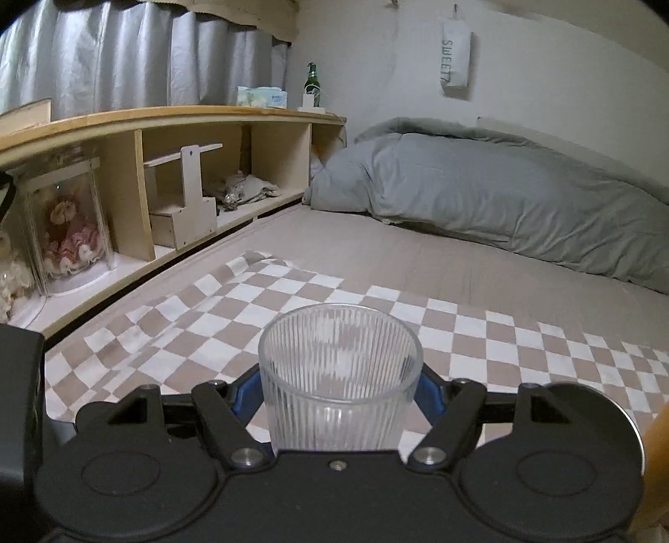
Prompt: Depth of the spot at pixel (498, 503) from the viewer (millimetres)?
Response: 39 millimetres

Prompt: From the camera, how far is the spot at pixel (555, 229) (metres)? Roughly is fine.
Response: 0.79 metres

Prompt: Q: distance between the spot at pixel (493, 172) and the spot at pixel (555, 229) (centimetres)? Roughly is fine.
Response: 27 centimetres

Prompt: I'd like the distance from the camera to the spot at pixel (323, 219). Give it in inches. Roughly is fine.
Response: 36 inches

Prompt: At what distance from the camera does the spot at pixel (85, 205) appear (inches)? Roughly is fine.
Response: 16 inches

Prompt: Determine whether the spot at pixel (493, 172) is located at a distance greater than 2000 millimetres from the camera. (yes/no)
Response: no

